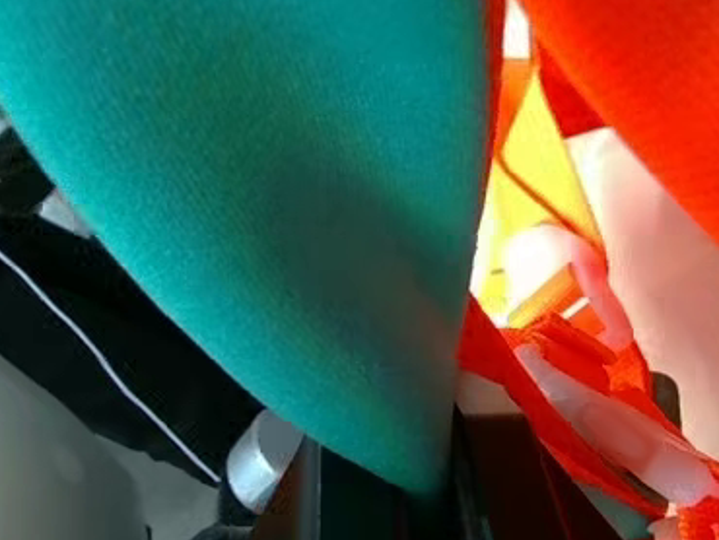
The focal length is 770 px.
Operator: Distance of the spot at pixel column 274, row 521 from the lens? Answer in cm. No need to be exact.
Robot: 6
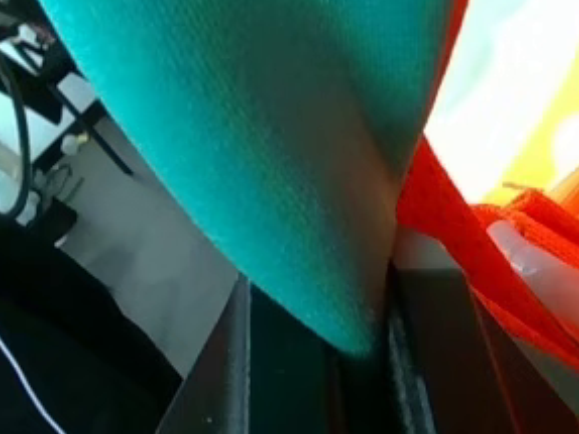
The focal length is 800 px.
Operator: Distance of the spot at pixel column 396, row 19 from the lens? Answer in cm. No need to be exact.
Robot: 7
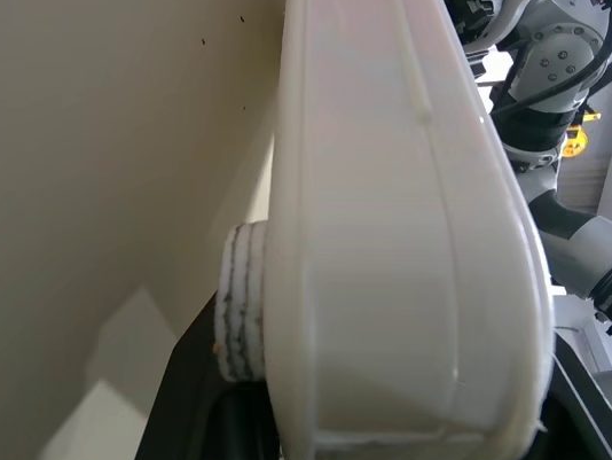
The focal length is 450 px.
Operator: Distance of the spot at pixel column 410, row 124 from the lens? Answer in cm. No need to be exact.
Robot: 6
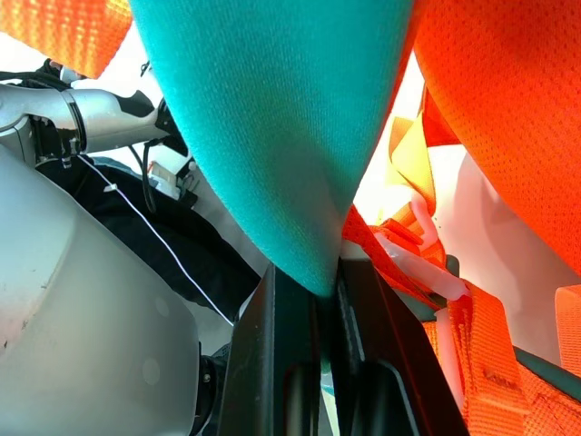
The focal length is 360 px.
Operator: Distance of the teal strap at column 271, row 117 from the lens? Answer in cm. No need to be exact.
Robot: 6
